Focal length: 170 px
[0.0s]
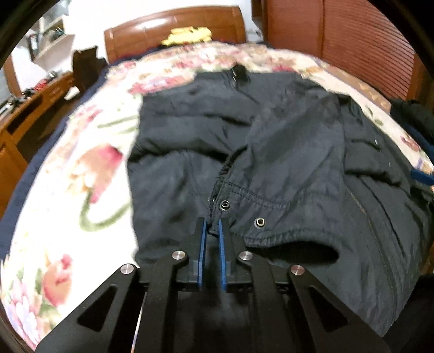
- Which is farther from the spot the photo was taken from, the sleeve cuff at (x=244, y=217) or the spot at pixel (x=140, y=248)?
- Of the sleeve cuff at (x=244, y=217) and the spot at pixel (x=140, y=248), the one farther from the camera is the spot at pixel (x=140, y=248).
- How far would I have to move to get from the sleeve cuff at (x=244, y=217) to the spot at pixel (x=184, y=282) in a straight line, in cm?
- Straight-line distance, the sleeve cuff at (x=244, y=217) to the spot at pixel (x=184, y=282): 7.2 centimeters.
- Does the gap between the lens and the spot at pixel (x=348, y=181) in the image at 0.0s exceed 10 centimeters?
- Yes.
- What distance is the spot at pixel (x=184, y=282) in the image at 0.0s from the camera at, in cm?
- The spot at pixel (x=184, y=282) in the image at 0.0s has a depth from the camera of 6.1 centimeters.
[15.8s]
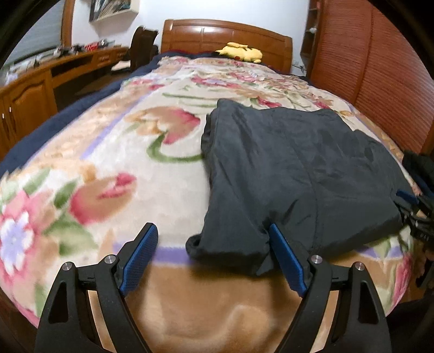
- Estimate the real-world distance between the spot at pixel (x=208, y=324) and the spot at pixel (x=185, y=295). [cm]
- Measured in 3D, the distance from the spot at pixel (x=208, y=324) to the spot at pixel (x=185, y=295) is 2.4 centimeters.
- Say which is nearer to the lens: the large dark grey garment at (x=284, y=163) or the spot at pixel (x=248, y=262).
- Of the large dark grey garment at (x=284, y=163) and the spot at pixel (x=248, y=262), nearest the camera position is the spot at pixel (x=248, y=262).
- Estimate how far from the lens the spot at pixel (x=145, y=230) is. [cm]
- The camera is separated from the spot at pixel (x=145, y=230) by 9.8 centimeters.
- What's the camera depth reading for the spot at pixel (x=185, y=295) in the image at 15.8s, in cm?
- The depth of the spot at pixel (x=185, y=295) in the image at 15.8s is 8.6 centimeters.
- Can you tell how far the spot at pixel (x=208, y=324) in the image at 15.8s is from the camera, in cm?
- From the lens, the spot at pixel (x=208, y=324) in the image at 15.8s is about 7.4 centimeters away.
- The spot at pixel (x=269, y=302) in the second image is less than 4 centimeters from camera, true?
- No.
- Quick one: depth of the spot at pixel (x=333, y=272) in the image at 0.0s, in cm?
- The spot at pixel (x=333, y=272) in the image at 0.0s has a depth from the camera of 9.6 centimeters.
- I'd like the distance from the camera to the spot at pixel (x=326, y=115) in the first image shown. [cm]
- The spot at pixel (x=326, y=115) in the first image shown sits 18.3 centimeters from the camera.
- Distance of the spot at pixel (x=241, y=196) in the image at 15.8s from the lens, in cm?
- The spot at pixel (x=241, y=196) in the image at 15.8s is at a depth of 11.6 centimeters.
